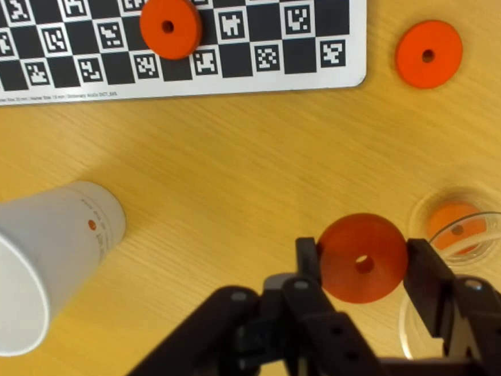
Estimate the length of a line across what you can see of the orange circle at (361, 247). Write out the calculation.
Physical size ≈ 3.5 cm
Edge pixels: (358, 213), (368, 303)
Apparent size = sqrt((368 - 358)^2 + (303 - 213)^2) = 91 px
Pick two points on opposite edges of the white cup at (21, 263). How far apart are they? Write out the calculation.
Physical size ≈ 8.6 cm
Edge pixels: (7, 201), (41, 343)
Apparent size = sqrt((41 - 7)^2 + (343 - 201)^2) = 146 px
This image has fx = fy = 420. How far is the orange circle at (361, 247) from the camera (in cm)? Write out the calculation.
Depth = focal length * physical size / apparent size = 420 * 3.5 / 91 = 16.2 cm
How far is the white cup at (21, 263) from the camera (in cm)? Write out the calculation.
Depth = focal length * physical size / apparent size = 420 * 8.6 / 146 = 24.7 cm
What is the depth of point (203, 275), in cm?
33.3
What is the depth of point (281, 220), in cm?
30.4
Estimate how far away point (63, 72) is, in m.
0.28
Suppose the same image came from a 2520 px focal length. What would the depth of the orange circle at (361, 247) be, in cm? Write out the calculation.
Depth = focal length * physical size / apparent size = 2520 * 3.5 / 91 = 96.9 cm
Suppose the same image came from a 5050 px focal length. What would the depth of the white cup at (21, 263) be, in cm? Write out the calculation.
Depth = focal length * physical size / apparent size = 5050 * 8.6 / 146 = 297.5 cm
